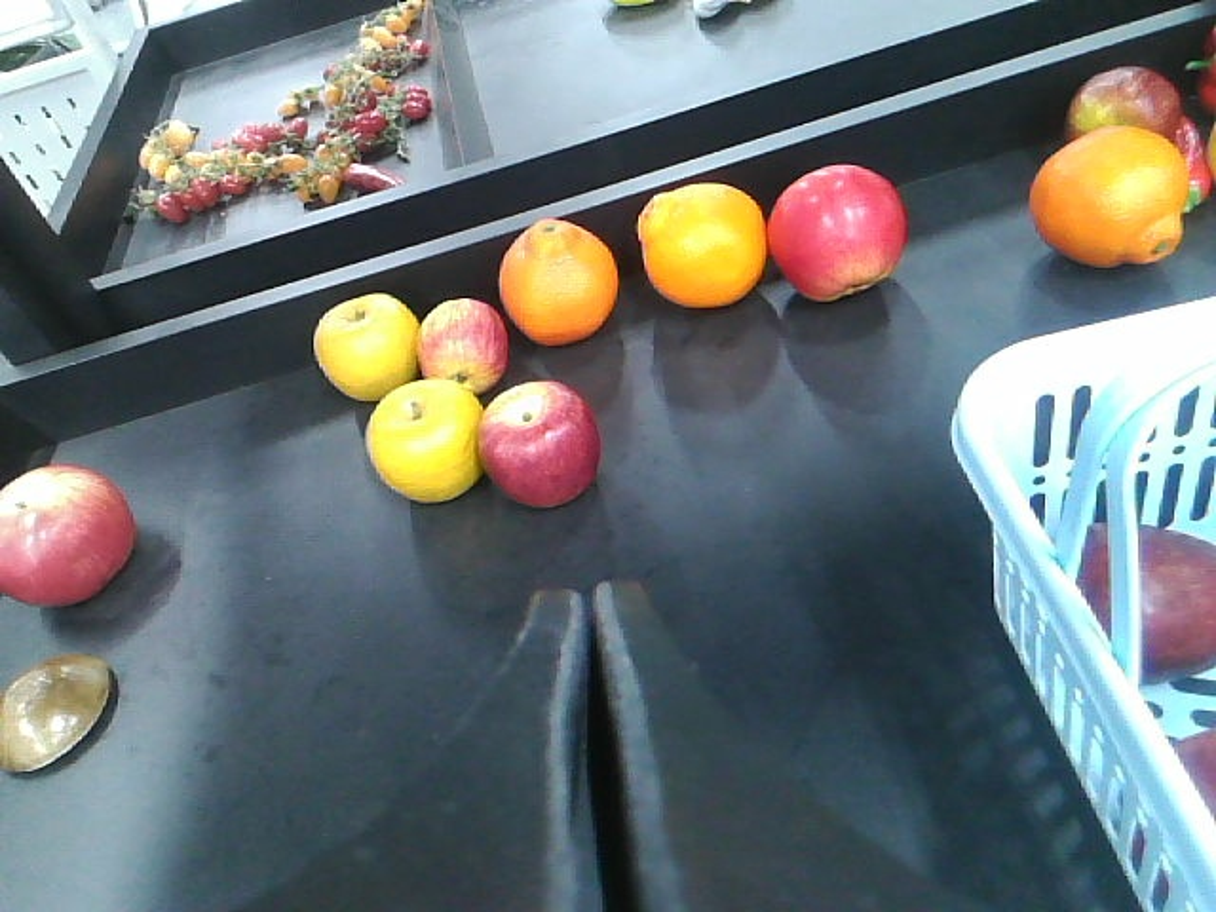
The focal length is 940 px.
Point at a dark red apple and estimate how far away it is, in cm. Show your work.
Location: (838, 223)
Opposite edges: (809, 173), (867, 288)
Size in the image = √((867 - 809)² + (288 - 173)²) = 129 px
Real size ≈ 9.0 cm
Distance = focal length · real size / size in the image = 940 · 9.0 / 129 = 65.6 cm
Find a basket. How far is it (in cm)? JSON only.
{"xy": [1045, 455], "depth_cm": 45.1}
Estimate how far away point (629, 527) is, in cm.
58.6
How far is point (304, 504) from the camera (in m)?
0.671
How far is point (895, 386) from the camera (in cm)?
62.2
